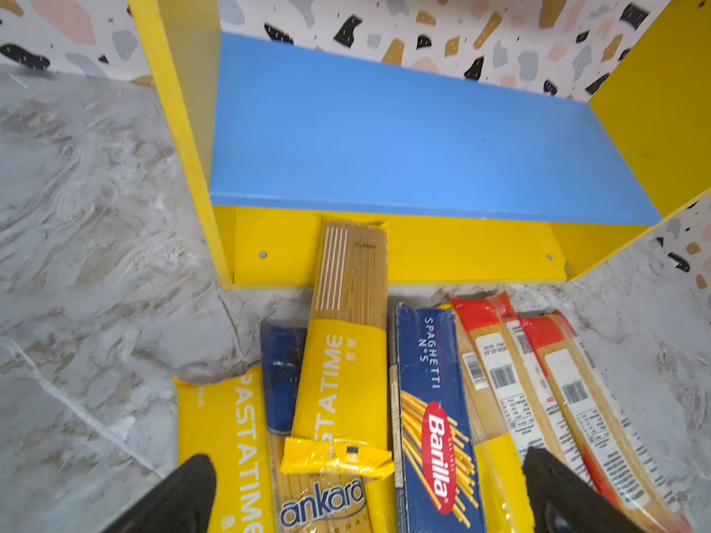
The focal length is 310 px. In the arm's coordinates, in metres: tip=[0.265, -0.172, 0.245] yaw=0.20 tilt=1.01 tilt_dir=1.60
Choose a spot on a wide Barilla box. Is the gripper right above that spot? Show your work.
Wide Barilla box: pixel (437, 479)
Going straight down, the gripper lands at: (305, 484)
Offset right in the picture ≈ 0.110 m
Offset up in the picture ≈ 0.001 m
Picture right, in the arm's axes = (cos(yaw), sin(yaw)) = (cos(0.20), sin(0.20)) = (0.980, 0.199)
Picture up, in the arm's axes = (-sin(yaw), cos(yaw)) = (-0.199, 0.980)
Move = offset right × picture right + offset up × picture up = 0.110 × (0.980, 0.199) + 0.001 × (-0.199, 0.980) = (0.108, 0.023) m
New position = tip + move = (0.265, -0.172) + (0.108, 0.023) = (0.373, -0.149) m
Length of the move = √(0.108² + 0.023²) = 0.110 m
Lined up (within 0.02 m)? 0.110 ≥ 0.02, so no
